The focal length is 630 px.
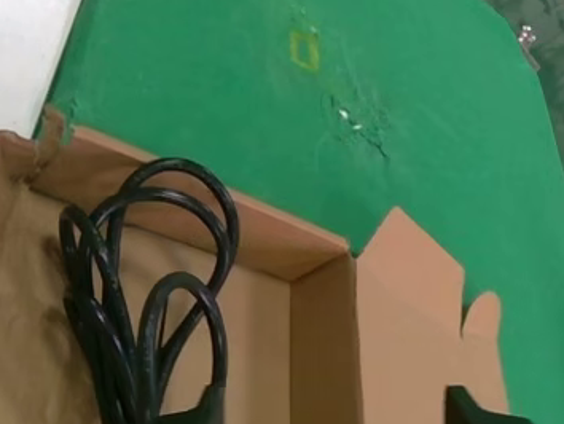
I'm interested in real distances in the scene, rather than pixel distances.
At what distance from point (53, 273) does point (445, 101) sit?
462mm

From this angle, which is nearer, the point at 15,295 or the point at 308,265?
the point at 15,295

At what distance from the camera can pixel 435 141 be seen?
1.947 feet

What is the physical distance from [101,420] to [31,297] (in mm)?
64

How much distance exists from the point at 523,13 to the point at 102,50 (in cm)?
371.1

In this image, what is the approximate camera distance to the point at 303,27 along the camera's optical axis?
52.2 centimetres

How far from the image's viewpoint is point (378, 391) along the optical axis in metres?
0.348

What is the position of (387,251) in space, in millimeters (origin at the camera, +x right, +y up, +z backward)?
(67, -24, -396)

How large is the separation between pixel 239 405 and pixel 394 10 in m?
0.461

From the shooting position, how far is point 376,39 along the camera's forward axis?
0.595 meters

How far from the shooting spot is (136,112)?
0.371 m

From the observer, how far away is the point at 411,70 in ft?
2.025

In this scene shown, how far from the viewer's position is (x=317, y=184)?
0.457 m

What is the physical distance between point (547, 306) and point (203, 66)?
0.411 meters

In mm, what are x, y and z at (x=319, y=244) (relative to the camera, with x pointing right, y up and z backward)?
(22, -18, -362)

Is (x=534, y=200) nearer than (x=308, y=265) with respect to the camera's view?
No

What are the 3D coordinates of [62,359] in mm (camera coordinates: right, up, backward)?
(-99, -67, -289)

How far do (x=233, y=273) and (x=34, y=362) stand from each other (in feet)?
0.414

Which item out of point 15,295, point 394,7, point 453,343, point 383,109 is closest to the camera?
point 15,295

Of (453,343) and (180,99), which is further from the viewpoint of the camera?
(453,343)

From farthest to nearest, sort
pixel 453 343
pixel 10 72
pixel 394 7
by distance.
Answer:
pixel 394 7
pixel 453 343
pixel 10 72

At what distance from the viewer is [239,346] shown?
0.357 m

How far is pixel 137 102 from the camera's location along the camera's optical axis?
37.5 centimetres
